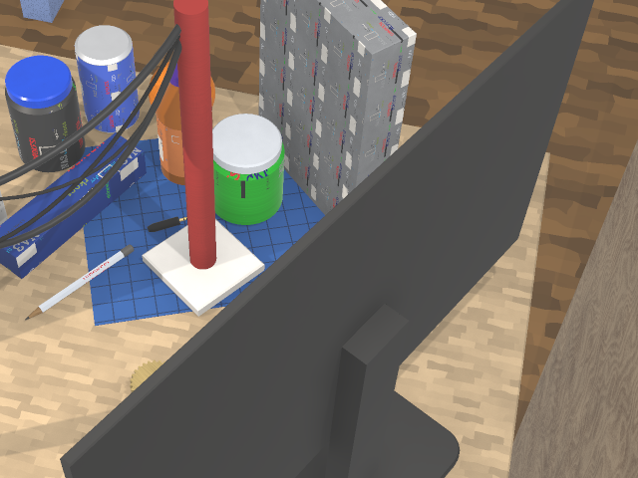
Is the box @ (334, 89) less than 0.9m away from where the picture was taken? No
What's the range from the camera to the pencil @ (82, 281)? Tell me briefly. Close to 1.25m.
When you look at this picture and think about how far things are from the camera, which would you say is nearer, pixel (528, 382) or pixel (510, 269)? Tell me briefly. Looks like pixel (510, 269).
how far apart the box @ (334, 89) and the plug @ (165, 224)
Tell me briefly. It comes to 0.27m.
What's the distance to the plug @ (165, 224) from the camera position? Tell me briefly. Around 1.30m.
Please verify whether the lens is less than 2m from pixel (177, 132). Yes
In this image, is pixel (250, 206) over 0.6m away from the camera? Yes
